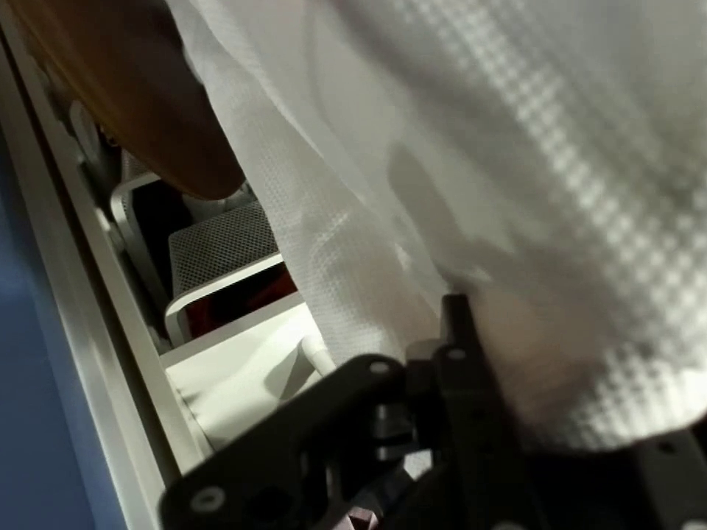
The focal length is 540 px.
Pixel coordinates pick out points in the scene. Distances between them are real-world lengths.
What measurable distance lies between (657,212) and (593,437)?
1.72 inches

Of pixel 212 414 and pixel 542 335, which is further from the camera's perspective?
pixel 212 414

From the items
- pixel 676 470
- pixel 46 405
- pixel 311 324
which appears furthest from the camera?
pixel 311 324

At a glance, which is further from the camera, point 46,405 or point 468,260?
point 46,405

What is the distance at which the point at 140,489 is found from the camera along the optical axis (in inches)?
11.58

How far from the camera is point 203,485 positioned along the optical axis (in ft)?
0.302

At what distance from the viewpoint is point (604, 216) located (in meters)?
0.099

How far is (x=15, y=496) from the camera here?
0.760 feet

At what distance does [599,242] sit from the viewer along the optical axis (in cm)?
9.9

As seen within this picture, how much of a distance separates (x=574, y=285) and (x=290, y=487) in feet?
0.216

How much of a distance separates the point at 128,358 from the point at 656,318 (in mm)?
455

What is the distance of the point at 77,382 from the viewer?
315mm

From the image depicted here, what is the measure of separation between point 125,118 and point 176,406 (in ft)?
0.737

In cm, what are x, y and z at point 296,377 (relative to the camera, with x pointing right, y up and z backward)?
(-6.2, -12.3, -59.3)

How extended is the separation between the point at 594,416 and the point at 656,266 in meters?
0.030

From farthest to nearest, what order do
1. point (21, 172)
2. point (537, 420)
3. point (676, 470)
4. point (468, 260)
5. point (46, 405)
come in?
point (21, 172) > point (46, 405) > point (468, 260) > point (537, 420) > point (676, 470)

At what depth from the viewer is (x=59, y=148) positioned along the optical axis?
25.97 inches

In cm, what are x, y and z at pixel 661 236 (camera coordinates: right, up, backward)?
(5.5, 0.5, -9.5)

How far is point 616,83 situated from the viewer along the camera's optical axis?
0.101 m

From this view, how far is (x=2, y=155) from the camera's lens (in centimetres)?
41.6

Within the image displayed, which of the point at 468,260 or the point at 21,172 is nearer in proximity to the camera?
the point at 468,260

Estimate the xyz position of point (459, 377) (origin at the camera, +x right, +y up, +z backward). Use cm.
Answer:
(2.3, -2.4, -11.4)

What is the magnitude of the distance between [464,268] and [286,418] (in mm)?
66
